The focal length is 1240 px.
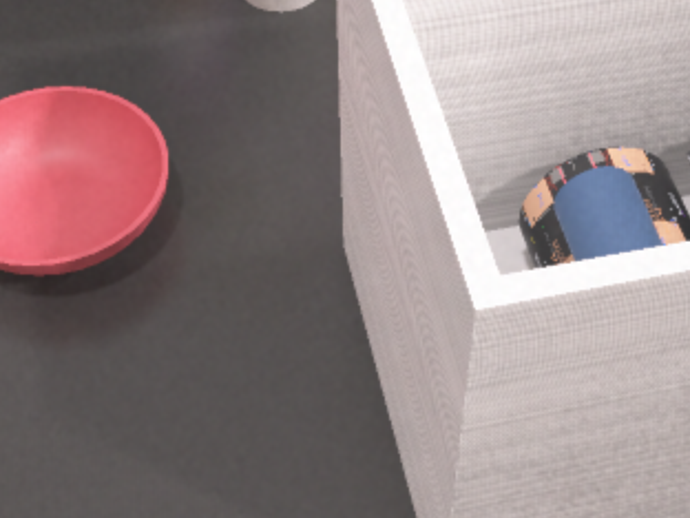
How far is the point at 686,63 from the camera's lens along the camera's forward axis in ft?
1.890

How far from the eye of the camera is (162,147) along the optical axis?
643 millimetres

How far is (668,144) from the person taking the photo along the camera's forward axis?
62.1 cm

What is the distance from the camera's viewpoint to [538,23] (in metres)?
0.536

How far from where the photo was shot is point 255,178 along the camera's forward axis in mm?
675

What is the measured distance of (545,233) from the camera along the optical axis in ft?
1.890

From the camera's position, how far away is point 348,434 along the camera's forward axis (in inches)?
22.76
